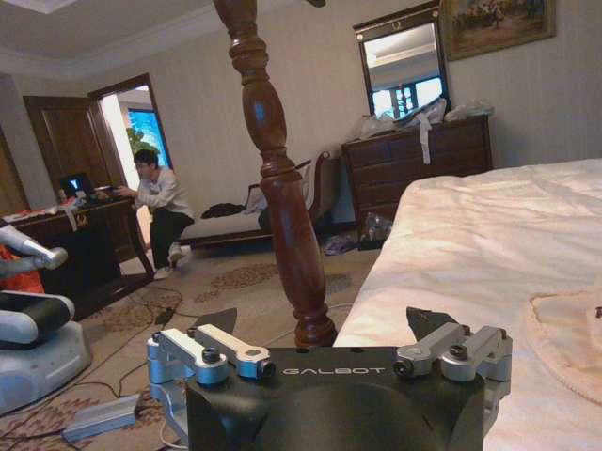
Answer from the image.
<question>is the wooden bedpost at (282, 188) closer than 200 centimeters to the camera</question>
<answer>Yes.</answer>
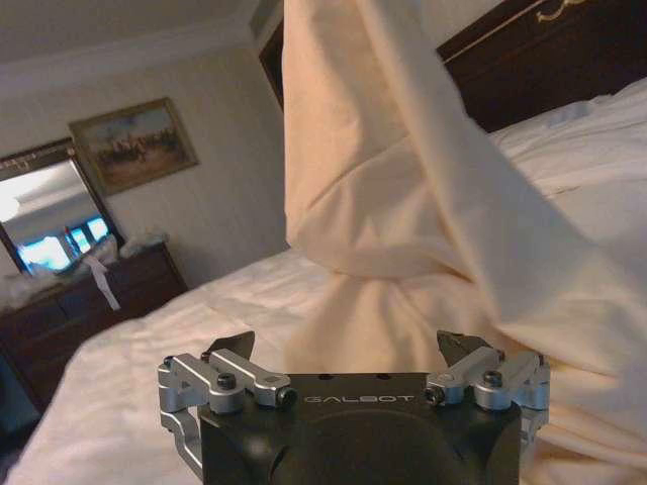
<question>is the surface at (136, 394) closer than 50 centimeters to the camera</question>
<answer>No.</answer>
